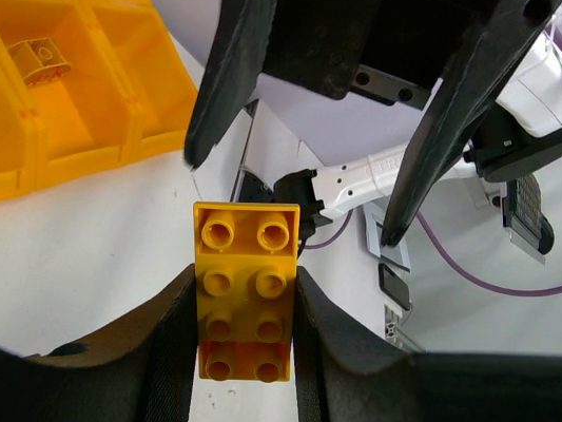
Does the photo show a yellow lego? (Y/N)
Y.
